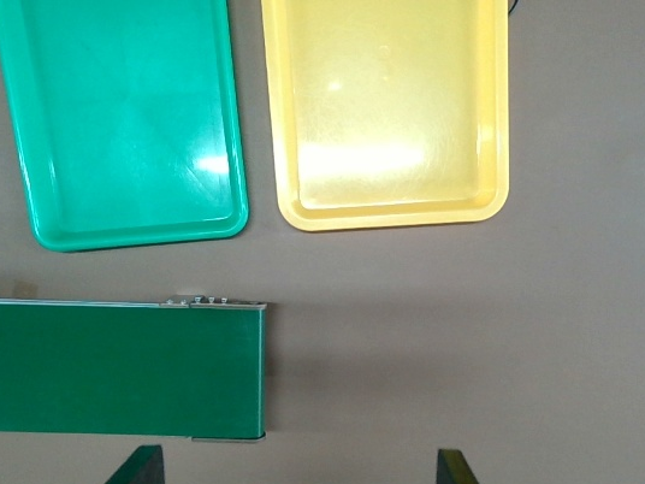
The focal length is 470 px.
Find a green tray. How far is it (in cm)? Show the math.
Location: (122, 84)
Opposite edges: (13, 128), (236, 105)
Apparent size = √((236 − 13)² + (128 − 105)²) = 224 px
Actual size ≈ 25.1 cm
Depth = focal length × actual size ÷ apparent size = 470 × 25.1 ÷ 224 = 52.7 cm
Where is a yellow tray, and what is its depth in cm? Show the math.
Location: (389, 89)
Opposite edges: (272, 115), (507, 115)
Apparent size = 507 − 272 = 235 px
Actual size ≈ 26.3 cm
Depth = focal length × actual size ÷ apparent size = 470 × 26.3 ÷ 235 = 52.6 cm
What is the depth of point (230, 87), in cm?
51.4
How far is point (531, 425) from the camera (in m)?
0.596
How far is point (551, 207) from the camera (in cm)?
55.6
